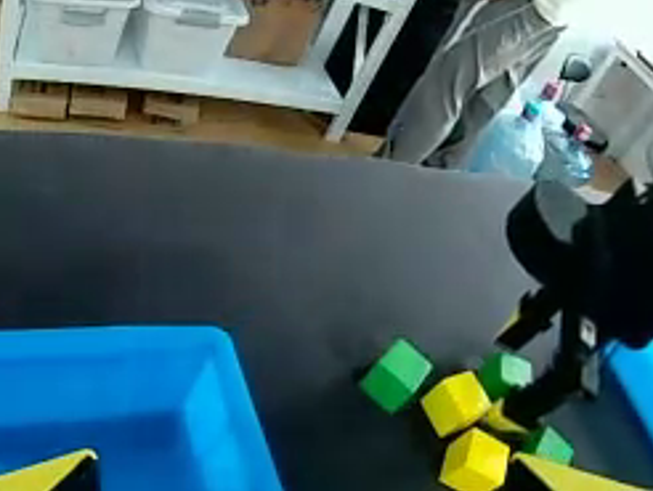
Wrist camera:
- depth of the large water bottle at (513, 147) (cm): 165.6
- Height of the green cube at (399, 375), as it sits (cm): 2.8
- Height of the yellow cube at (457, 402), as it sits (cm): 3.0
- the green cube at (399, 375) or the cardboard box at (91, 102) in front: green cube
